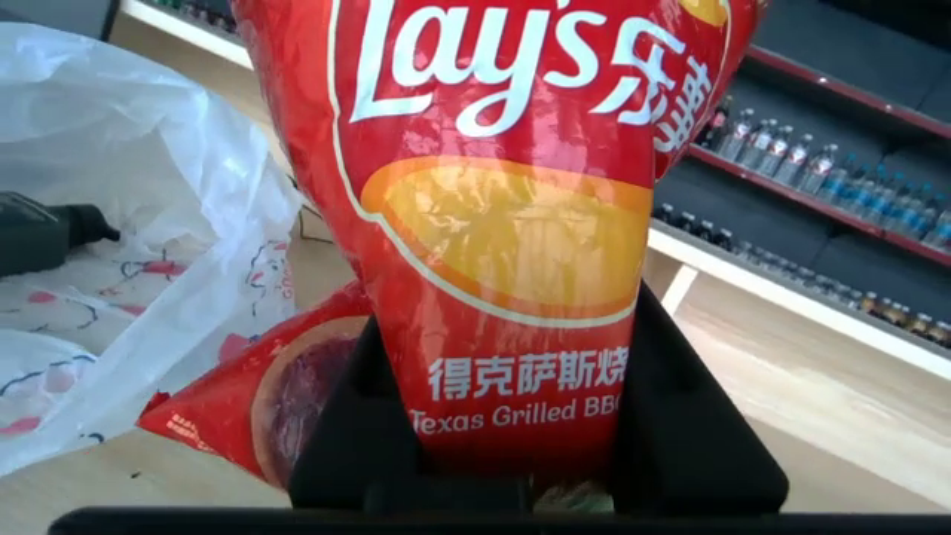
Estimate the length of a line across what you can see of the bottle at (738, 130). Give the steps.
Actual span ≈ 24.8 cm
Edges: (724, 158), (751, 108)
Span in pixels = √((751 - 724)² + (158 - 108)²) = 57 px
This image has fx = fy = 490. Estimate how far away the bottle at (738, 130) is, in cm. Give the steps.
Depth = focal length · actual span / span in pixels = 490 · 24.8 / 57 = 213.2 cm
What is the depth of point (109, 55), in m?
0.338
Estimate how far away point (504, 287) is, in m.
0.069
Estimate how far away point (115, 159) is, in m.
0.397
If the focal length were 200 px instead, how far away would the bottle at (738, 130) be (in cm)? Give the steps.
Depth = focal length · actual span / span in pixels = 200 · 24.8 / 57 = 87.0 cm
